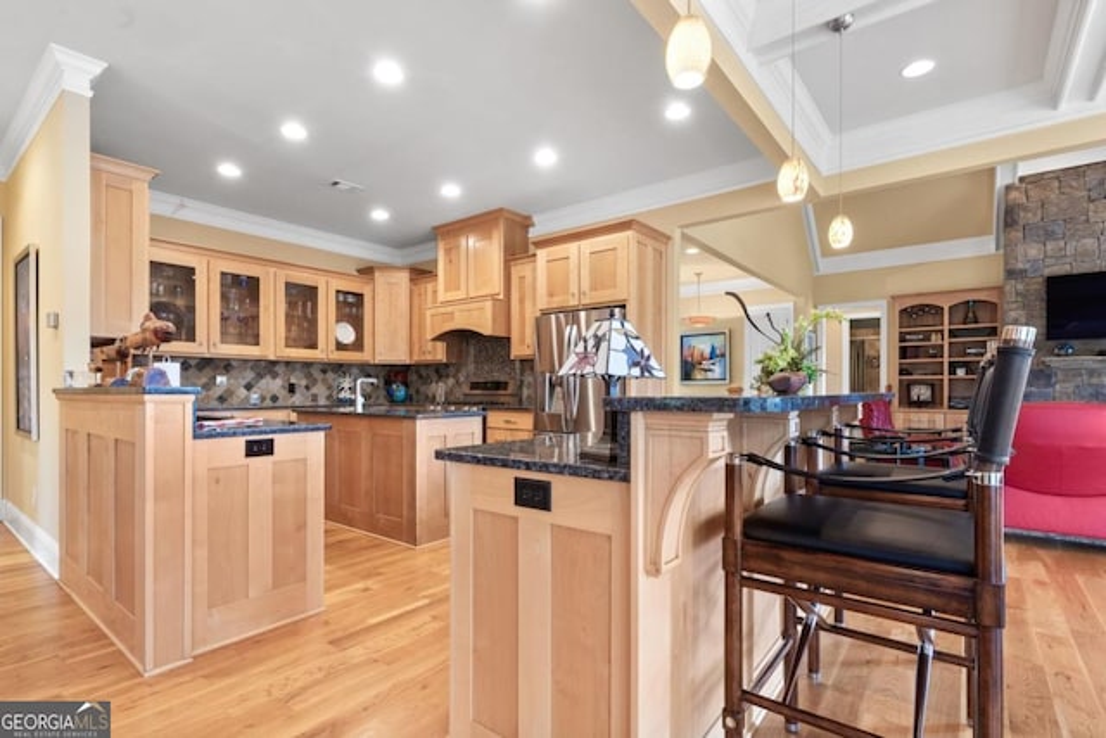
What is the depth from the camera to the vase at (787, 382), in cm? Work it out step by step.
Edge pixels: (766, 383), (807, 381)
Physical size parallel to the image plane ~ 14.1 cm
Size in pixels = sqrt((807 - 766)**2 + (383 - 381)**2) = 41 px
Focal length ~ 540 px
Distance from the camera = focal length * physical size / size in pixels = 540 * 14.1 / 41 = 185.7 cm
